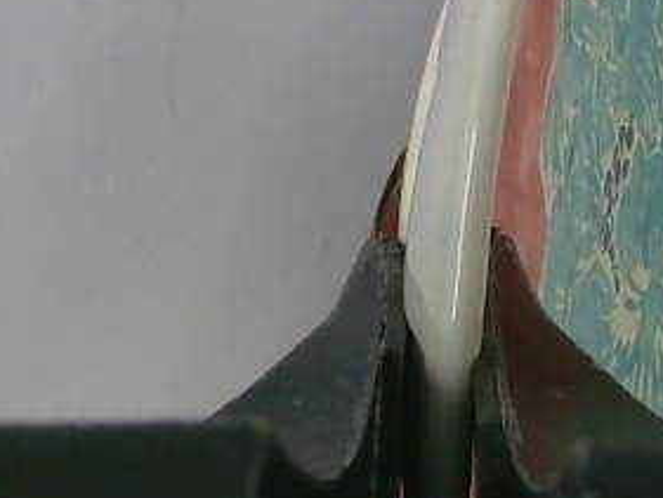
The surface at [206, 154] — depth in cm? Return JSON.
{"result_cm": 41.0}
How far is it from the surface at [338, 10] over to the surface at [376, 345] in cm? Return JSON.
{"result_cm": 35.8}
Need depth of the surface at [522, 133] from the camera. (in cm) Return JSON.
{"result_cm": 17.8}
